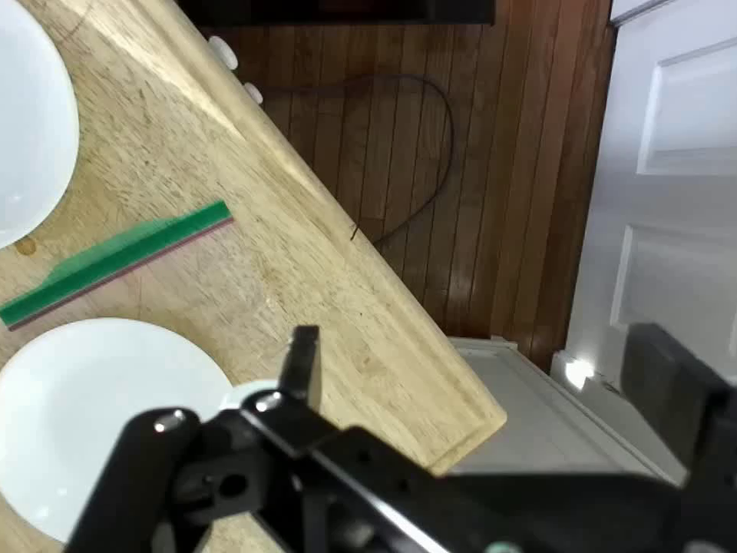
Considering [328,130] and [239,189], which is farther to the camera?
[328,130]

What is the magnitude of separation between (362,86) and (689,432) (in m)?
1.31

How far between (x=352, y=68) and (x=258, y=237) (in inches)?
41.19

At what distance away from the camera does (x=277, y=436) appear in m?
0.10

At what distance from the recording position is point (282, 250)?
0.39 m

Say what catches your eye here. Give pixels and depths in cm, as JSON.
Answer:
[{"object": "wooden table", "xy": [361, 307], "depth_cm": 40.6}, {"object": "green-edged strip", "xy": [117, 266], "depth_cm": 38.3}]

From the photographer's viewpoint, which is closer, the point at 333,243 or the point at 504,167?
the point at 333,243

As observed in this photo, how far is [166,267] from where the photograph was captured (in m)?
0.39

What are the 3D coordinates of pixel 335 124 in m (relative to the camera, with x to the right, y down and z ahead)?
(-0.078, -0.365, 1.349)

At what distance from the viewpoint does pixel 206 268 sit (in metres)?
0.39

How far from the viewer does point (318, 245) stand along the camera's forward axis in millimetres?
396

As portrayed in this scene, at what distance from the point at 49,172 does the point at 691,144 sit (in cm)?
115.1

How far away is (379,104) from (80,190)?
3.485 feet

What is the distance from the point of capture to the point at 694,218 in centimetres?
110.1

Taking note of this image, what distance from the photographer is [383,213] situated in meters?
1.41

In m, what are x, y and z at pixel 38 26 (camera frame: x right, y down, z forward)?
(-0.200, -0.151, 0.341)

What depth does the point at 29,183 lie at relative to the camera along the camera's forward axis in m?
0.36
